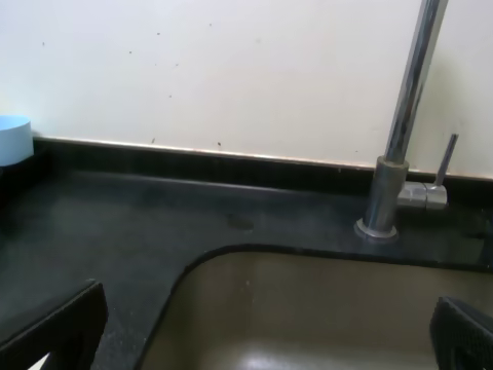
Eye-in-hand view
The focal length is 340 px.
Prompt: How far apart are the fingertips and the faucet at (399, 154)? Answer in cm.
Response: 32.9cm

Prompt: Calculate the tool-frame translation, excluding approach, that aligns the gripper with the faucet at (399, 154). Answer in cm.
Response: right by 14.2cm, down by 7.1cm

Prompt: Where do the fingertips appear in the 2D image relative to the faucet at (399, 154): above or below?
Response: below

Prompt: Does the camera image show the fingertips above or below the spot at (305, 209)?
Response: below

